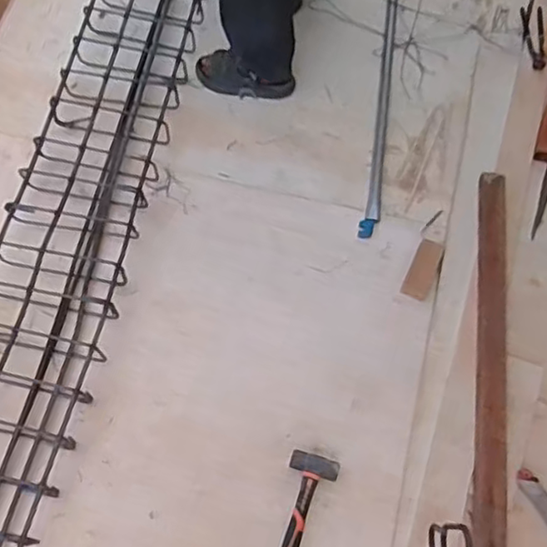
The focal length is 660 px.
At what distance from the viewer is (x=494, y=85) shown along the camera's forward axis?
190.1cm

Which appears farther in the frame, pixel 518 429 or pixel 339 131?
pixel 339 131

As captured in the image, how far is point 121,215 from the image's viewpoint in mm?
1672

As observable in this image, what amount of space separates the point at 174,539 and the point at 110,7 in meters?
1.45

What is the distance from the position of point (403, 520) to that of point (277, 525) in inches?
10.46

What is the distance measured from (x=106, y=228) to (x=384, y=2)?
43.70 inches

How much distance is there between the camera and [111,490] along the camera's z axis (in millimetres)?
1398

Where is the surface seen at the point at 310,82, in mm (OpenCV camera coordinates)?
(106, -550, 1908)

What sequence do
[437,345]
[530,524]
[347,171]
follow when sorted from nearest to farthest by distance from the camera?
[530,524] → [437,345] → [347,171]

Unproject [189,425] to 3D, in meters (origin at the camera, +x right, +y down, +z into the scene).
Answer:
(-0.188, 0.340, 1.464)

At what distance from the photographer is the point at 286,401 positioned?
1.47 m

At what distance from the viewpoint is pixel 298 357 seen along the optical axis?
4.997 ft

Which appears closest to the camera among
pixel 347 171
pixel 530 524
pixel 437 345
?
pixel 530 524

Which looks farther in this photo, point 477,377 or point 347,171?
point 347,171

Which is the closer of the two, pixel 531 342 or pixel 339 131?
pixel 531 342

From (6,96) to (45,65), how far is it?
0.14 m

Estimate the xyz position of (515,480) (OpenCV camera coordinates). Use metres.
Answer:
(0.533, 0.456, 1.418)

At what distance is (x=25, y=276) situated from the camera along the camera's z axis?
5.047 feet

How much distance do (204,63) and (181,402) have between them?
0.97 m

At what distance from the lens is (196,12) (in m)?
1.94

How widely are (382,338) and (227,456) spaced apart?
0.45 metres

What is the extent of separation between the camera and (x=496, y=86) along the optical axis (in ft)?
6.23

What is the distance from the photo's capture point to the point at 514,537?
4.501 ft
